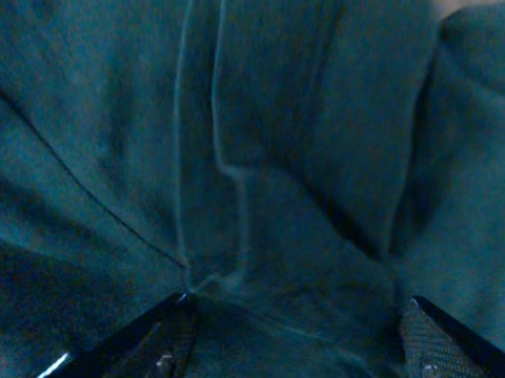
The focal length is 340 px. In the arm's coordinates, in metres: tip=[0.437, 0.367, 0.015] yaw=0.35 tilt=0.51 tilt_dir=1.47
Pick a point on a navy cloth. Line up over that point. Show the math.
Navy cloth: at (309, 161)
Where the gripper would land: (285, 299)
Gap right in the picture ~ 0.006 m
Gap up in the picture ~ 0.043 m
Picture right, in the arm's axes = (cos(yaw), sin(yaw)) = (cos(0.35), sin(0.35)) = (0.939, 0.343)
Picture up, in the arm's axes = (-sin(yaw), cos(yaw)) = (-0.343, 0.939)
Move = gap right * picture right + gap up * picture up = 0.006 * (0.939, 0.343) + 0.043 * (-0.343, 0.939) = (-0.009, 0.042) m
New position = tip + move = (0.437, 0.367) + (-0.009, 0.042) = (0.428, 0.409) m
Length of the move = sqrt((-0.009)**2 + 0.042**2) = 0.043 m
Lined up to begin with (within 0.02 m)? 0.043 >= 0.02, so no
